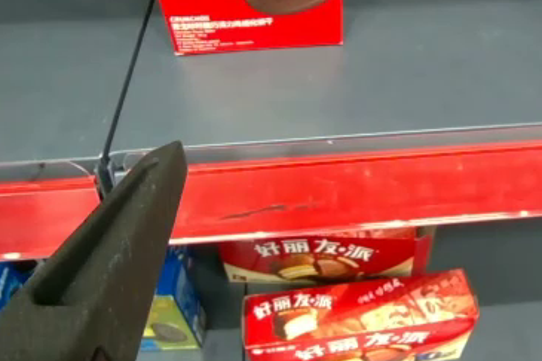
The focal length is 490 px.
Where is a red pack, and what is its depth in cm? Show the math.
Pixel: (354, 329)
Edges: (245, 343), (476, 310)
Size in the image = √((476 - 245)² + (343 - 310)²) = 233 px
Actual size ≈ 23.6 cm
Distance = focal length · actual size / size in the image = 490 · 23.6 / 233 = 49.6 cm
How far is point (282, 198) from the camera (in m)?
0.23
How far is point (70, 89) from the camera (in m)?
0.26
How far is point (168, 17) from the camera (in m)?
0.26
